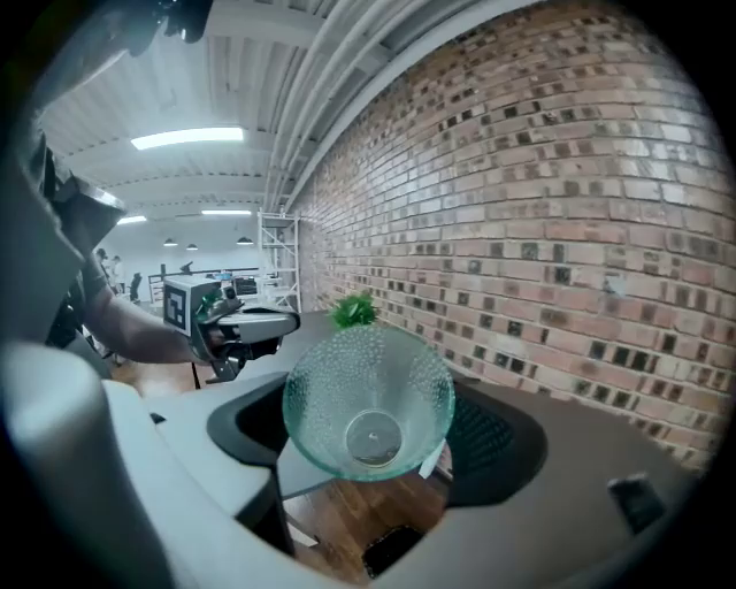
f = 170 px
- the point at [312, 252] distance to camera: 208.3 cm
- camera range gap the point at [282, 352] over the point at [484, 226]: 25.0 cm
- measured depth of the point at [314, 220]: 194.4 cm
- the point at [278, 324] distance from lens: 20.3 cm
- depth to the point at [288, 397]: 6.3 cm
